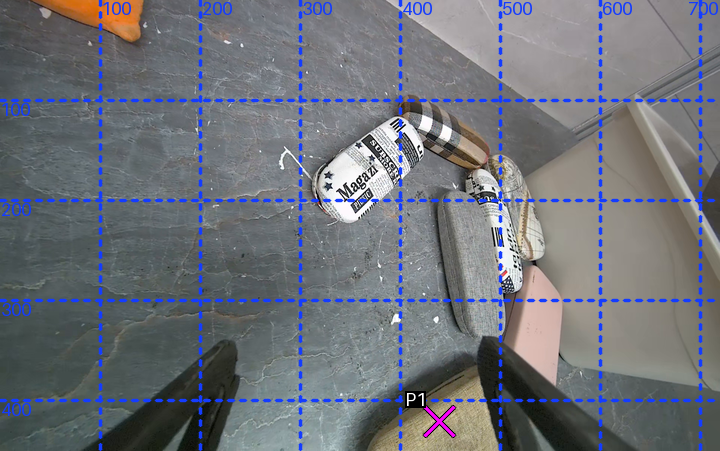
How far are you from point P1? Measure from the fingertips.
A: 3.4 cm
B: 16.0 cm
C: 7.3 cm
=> B
